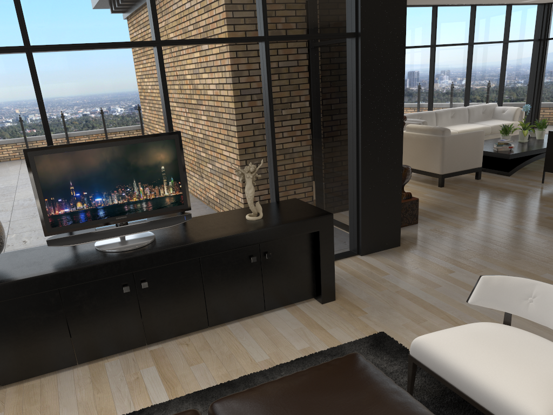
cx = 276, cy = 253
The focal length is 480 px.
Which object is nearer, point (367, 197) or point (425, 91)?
point (367, 197)

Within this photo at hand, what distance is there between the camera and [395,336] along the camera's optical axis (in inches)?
131

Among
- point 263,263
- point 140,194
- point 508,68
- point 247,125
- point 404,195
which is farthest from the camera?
point 508,68

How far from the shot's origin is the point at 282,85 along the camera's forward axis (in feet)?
13.1

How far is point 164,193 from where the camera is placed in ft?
11.0

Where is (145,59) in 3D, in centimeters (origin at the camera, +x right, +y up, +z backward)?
(-96, 142, -348)

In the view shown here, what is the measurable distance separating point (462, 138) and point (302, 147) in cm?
378

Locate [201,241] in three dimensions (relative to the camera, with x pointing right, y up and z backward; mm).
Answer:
(-509, 81, -3244)

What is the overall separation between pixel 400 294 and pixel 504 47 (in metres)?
8.56

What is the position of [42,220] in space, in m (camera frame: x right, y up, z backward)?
(-1.50, 0.21, -3.05)

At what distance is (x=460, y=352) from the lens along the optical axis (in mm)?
2327

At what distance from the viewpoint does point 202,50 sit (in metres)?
3.63

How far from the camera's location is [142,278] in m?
3.23

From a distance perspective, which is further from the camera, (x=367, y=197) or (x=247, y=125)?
(x=367, y=197)

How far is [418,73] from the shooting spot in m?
9.30

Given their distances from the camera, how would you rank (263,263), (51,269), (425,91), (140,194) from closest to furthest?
(51,269) → (140,194) → (263,263) → (425,91)

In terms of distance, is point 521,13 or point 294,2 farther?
point 521,13

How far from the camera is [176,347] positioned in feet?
11.1

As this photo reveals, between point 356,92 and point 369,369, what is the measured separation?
285 cm

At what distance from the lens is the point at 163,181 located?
3.31 metres

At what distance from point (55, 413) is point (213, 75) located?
263 centimetres

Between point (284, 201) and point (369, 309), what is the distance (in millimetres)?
1162

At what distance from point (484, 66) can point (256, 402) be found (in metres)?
10.2
